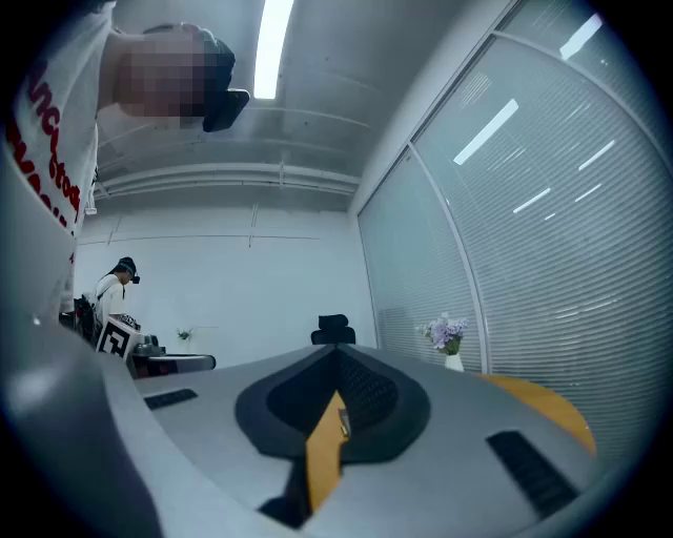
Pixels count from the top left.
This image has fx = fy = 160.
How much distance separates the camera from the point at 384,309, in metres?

1.364 metres

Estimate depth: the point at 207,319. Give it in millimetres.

1244 millimetres

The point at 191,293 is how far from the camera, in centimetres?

126.0 centimetres

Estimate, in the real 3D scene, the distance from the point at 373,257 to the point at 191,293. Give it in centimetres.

187.7 centimetres

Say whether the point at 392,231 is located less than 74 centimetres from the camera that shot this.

no

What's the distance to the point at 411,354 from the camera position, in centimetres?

102.1 centimetres

